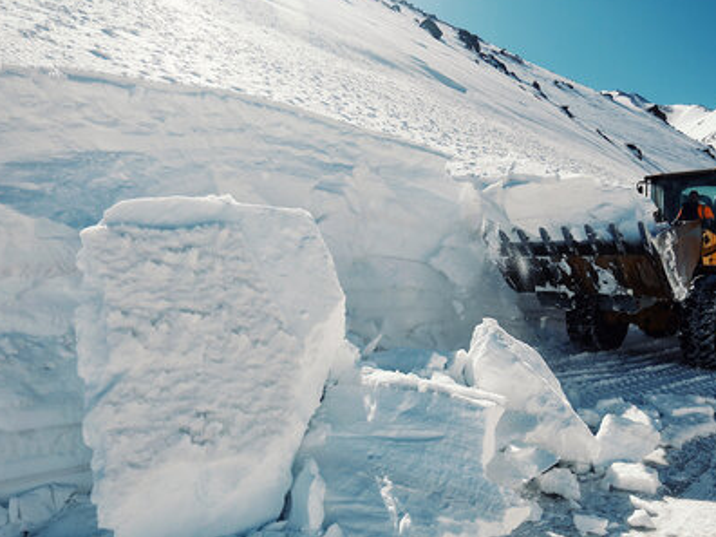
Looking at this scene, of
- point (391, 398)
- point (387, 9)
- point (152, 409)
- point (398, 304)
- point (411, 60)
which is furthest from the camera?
point (387, 9)

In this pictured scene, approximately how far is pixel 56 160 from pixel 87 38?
2064 millimetres

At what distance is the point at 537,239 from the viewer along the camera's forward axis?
19.0ft

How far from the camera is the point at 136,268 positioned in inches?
97.4

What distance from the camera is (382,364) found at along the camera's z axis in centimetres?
376

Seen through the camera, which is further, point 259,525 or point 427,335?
point 427,335

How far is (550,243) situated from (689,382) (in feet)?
6.65

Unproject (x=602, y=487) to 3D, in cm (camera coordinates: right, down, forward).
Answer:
(145, 129, 283)

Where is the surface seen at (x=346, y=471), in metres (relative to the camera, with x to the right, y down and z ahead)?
(-0.05, 1.01, 2.54)

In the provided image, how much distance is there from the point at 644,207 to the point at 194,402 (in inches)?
186

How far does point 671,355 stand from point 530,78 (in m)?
32.7

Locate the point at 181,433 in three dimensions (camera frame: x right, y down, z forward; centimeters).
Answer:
(-70, 67, 215)

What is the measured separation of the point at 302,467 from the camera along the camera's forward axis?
2.50m

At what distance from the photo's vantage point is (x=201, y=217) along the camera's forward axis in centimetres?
277

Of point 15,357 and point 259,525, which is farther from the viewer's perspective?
point 15,357

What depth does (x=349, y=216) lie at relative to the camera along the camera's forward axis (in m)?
5.27

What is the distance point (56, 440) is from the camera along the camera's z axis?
9.26 feet

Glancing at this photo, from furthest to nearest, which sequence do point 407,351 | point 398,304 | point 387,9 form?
point 387,9 > point 398,304 > point 407,351

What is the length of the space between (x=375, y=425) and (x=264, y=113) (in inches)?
143

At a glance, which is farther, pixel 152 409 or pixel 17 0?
pixel 17 0

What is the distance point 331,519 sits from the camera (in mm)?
2314

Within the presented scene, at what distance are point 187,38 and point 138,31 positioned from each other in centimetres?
69

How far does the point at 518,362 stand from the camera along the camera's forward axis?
3105mm
